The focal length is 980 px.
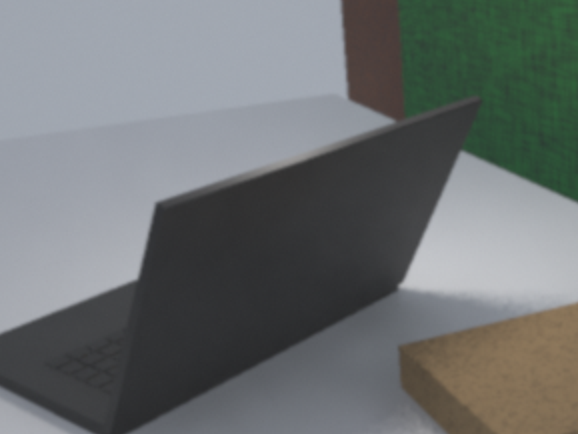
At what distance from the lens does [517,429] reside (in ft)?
1.933

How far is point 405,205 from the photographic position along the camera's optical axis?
2.630 feet

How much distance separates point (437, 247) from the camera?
1008 mm

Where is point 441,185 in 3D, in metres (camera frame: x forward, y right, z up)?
(0.829, 0.130, 0.027)

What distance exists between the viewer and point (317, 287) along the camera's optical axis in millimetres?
778

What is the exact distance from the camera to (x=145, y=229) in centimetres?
115.8

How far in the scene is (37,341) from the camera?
84.4cm

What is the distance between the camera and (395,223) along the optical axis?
80.9 centimetres

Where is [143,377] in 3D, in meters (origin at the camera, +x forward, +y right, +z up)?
(0.669, -0.098, -0.108)

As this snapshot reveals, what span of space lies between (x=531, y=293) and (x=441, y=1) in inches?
36.87

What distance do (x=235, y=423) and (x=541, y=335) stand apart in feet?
0.753

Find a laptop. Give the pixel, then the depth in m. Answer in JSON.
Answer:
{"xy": [237, 277], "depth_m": 0.677}

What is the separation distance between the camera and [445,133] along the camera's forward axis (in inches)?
30.41
